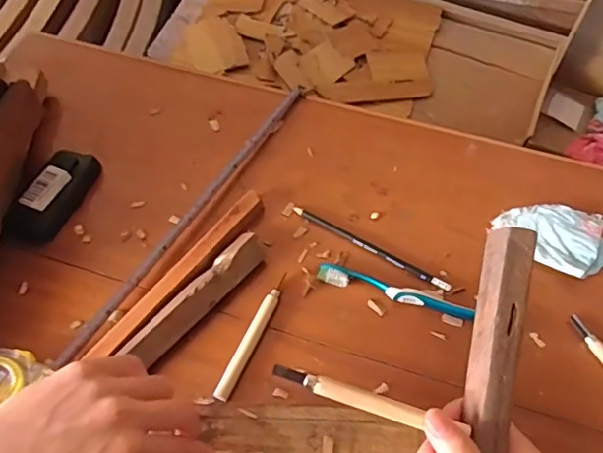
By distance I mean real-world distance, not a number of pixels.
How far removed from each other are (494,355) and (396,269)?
0.198 meters

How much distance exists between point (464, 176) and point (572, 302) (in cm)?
16.8

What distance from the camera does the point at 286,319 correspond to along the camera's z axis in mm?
509

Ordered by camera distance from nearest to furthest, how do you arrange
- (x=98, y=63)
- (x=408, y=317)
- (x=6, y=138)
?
(x=408, y=317)
(x=6, y=138)
(x=98, y=63)

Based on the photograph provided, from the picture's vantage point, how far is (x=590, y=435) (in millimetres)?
438

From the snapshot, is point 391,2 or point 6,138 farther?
point 391,2

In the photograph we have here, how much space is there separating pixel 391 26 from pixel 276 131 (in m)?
0.394

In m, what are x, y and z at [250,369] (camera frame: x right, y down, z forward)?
(-0.044, 0.125, 0.487)

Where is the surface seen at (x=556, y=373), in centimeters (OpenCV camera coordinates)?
(22.0, 12.7, 46.9)

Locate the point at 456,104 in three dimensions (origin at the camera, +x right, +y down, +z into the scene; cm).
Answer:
(24.0, -18.7, 84.5)

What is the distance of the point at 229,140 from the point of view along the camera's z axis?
0.640m

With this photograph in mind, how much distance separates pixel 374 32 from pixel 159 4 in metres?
0.403

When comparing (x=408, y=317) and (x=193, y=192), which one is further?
(x=193, y=192)

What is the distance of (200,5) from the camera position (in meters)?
0.957

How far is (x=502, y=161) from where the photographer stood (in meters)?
0.595

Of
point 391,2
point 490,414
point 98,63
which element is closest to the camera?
point 490,414

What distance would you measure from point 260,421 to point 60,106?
0.460 m

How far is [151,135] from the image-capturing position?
637 mm

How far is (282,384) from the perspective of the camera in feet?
1.561

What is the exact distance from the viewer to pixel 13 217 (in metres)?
0.561

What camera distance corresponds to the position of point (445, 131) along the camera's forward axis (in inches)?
24.58

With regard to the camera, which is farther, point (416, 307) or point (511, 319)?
point (416, 307)
